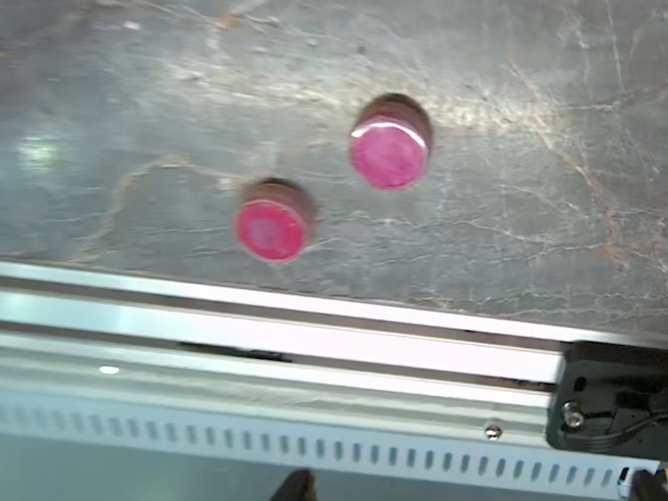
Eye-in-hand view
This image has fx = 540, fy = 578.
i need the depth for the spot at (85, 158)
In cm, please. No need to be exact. ~27 centimeters
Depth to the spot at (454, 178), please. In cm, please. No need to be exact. ~23 centimeters
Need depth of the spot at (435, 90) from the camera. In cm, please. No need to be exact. ~21 centimeters
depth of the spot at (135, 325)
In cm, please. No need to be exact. ~33 centimeters
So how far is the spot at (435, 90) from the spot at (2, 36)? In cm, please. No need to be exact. ~17 centimeters
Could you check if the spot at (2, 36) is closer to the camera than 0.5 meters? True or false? True
